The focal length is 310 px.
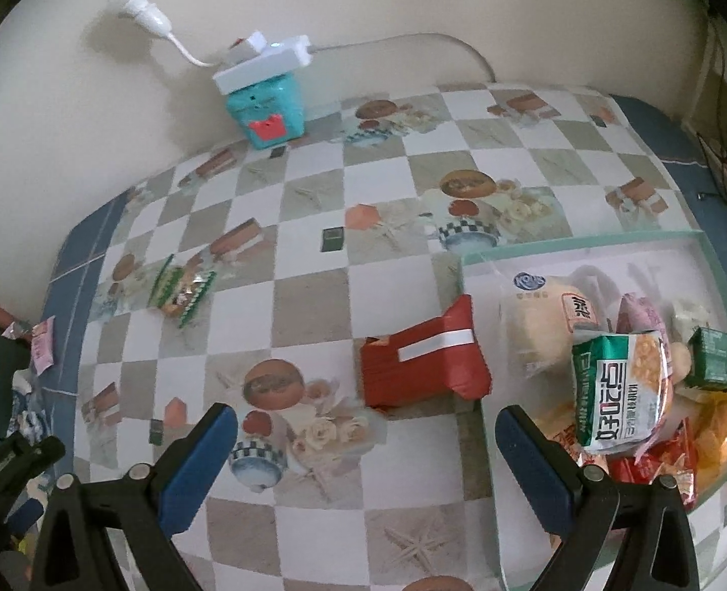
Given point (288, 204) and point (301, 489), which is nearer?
point (301, 489)

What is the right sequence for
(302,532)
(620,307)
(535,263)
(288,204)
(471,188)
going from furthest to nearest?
(288,204) > (471,188) > (535,263) > (302,532) > (620,307)

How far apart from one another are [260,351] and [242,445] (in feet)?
0.247

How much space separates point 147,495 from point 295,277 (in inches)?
8.41

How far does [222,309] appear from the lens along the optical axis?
0.257m

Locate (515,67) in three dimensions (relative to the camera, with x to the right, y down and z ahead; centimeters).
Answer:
(21.3, -32.7, 31.3)

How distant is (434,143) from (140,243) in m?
0.387

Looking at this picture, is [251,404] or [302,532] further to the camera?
[251,404]

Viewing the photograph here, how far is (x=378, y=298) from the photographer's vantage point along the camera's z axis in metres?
0.231

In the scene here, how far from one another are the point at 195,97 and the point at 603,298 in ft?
1.704

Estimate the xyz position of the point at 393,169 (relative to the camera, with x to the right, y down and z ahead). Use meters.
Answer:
(0.029, -0.123, 0.287)

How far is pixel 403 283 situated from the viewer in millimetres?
232

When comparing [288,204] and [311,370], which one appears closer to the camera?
[311,370]

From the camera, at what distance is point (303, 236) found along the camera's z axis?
0.891 ft

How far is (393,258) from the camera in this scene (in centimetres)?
24.3

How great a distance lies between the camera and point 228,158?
365mm

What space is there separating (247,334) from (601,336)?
24.5cm

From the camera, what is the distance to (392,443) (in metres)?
0.184

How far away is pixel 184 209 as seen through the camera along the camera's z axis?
1.113 ft

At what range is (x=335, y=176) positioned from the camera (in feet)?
0.981

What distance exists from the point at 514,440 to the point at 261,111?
37.2 centimetres

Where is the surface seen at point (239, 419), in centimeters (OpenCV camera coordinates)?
(-9.5, 9.4, 21.1)

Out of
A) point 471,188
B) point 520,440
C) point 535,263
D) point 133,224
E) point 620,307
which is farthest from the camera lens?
point 133,224
